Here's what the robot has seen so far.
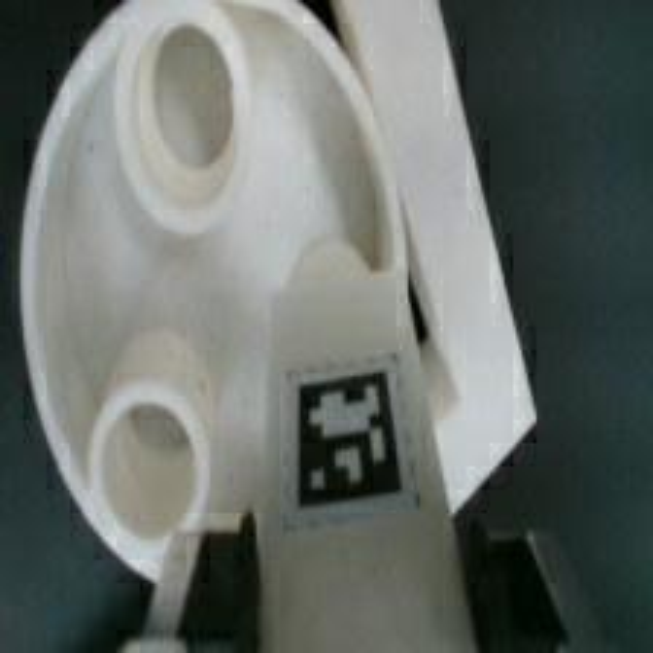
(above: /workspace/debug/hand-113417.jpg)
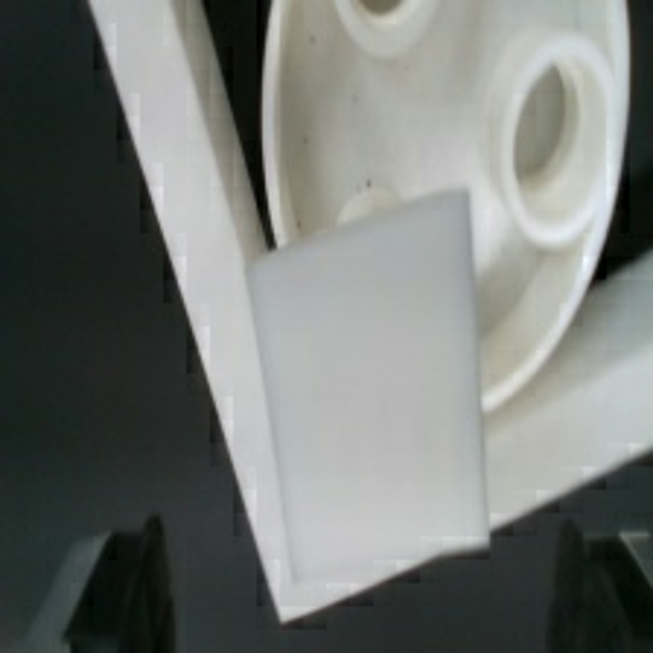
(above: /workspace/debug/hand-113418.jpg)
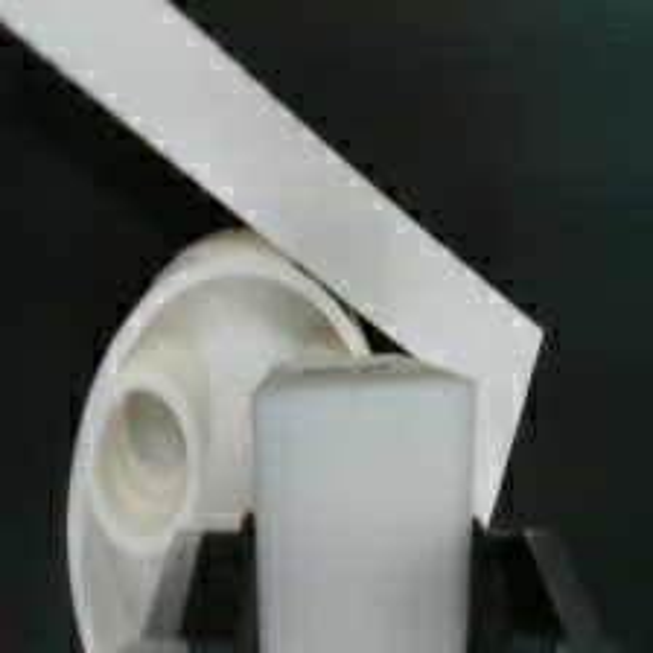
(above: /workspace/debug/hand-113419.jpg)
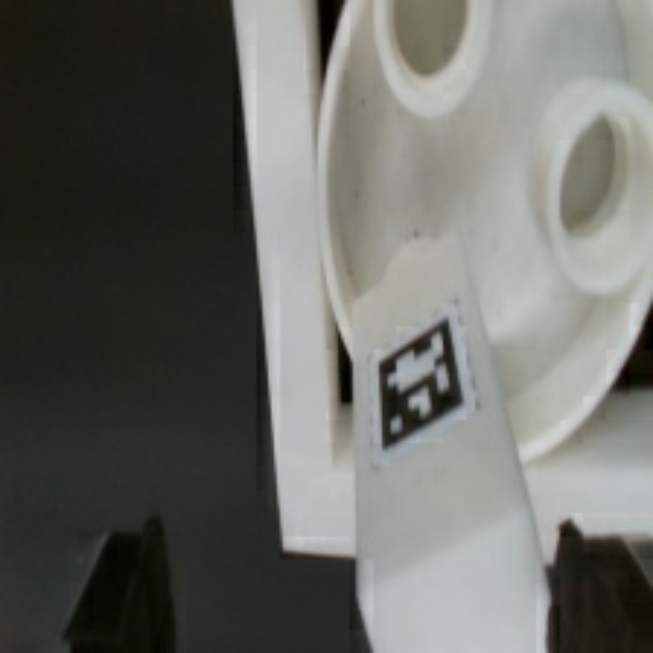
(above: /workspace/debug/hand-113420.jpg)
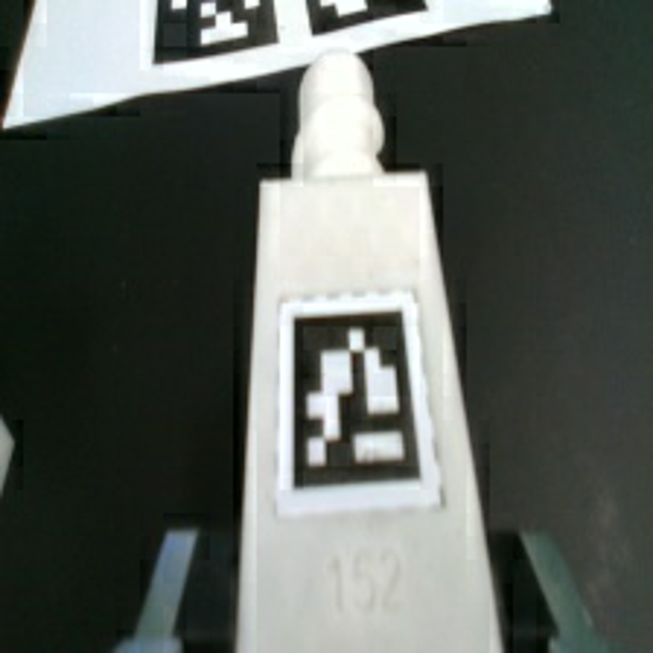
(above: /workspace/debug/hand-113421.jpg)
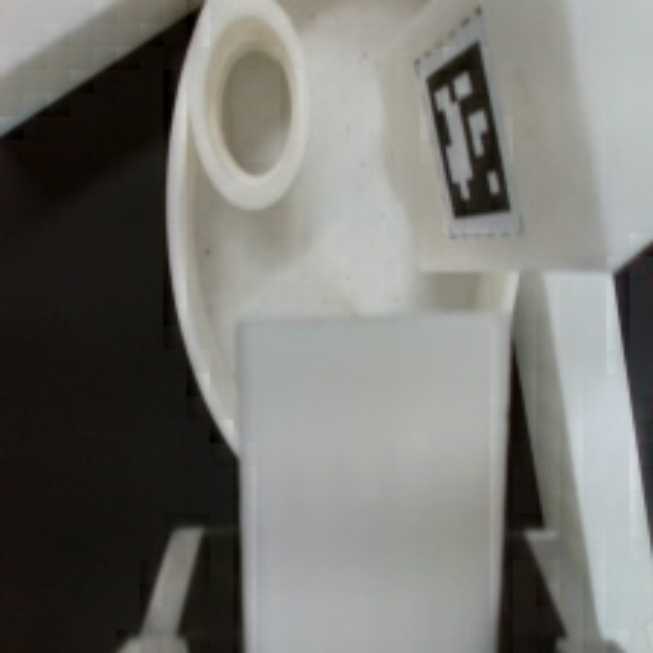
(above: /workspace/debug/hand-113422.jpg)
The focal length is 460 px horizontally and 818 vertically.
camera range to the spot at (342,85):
0.149 m
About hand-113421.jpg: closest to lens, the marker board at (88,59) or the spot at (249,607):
the spot at (249,607)
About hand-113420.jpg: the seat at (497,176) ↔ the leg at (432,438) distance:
0.071 m
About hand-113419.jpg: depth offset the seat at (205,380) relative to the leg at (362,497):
0.073 m
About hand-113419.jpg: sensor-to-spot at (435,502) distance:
0.078 m
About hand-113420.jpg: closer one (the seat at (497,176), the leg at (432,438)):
the leg
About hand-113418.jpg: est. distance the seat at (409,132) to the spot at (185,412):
0.105 m
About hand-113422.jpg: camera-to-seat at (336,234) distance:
0.153 m
